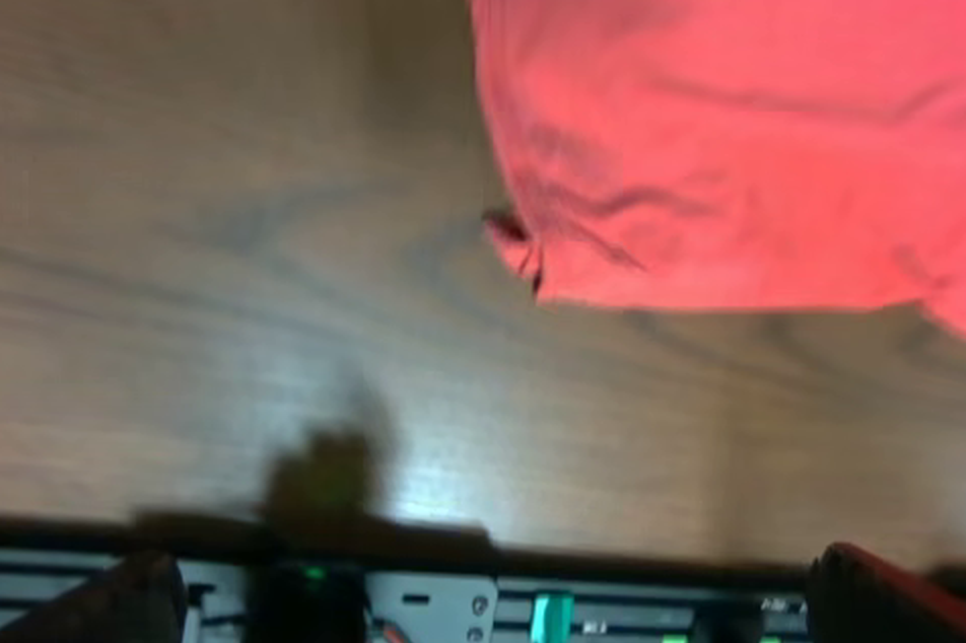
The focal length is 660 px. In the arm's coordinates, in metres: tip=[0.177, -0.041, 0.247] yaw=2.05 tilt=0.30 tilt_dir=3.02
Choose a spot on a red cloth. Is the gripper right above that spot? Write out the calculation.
Red cloth: pixel (847, 145)
Where the gripper would land: (410, 309)
Error right in the image ≈ 0.240 m
Error up in the image ≈ 0.089 m
Image right, in the arm's axes = (cos(yaw), sin(yaw)) = (cos(2.05), sin(2.05)) = (-0.461, 0.887)
Image up, in the arm's axes = (-sin(yaw), cos(yaw)) = (-0.887, -0.461)
Move = error right * image right + error up * image up = 0.240 * (-0.461, 0.887) + 0.089 * (-0.887, -0.461) = (-0.190, 0.172) m
Goal = tip + move = (0.177, -0.041) + (-0.190, 0.172) = (-0.013, 0.131) m
Length of the move = sqrt((-0.190)^2 + 0.172^2) = 0.256 m
Lined up (within 0.02 m)? 0.256 >= 0.02, so no
